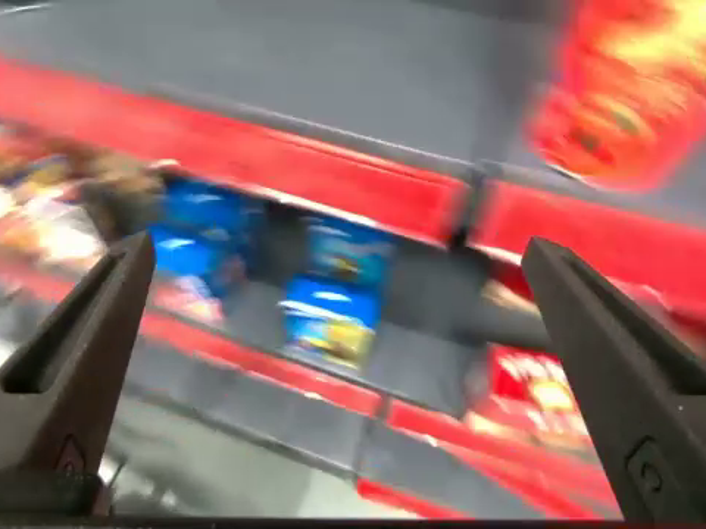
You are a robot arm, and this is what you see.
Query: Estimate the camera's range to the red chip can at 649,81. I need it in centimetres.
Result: 21.2
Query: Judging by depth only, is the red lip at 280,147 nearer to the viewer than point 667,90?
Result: No
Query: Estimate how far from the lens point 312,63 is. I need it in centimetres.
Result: 29.3
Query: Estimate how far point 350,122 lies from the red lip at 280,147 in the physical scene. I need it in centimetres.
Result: 4.2
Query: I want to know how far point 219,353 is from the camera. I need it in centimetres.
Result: 57.9
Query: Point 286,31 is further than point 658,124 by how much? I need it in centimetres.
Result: 8.5
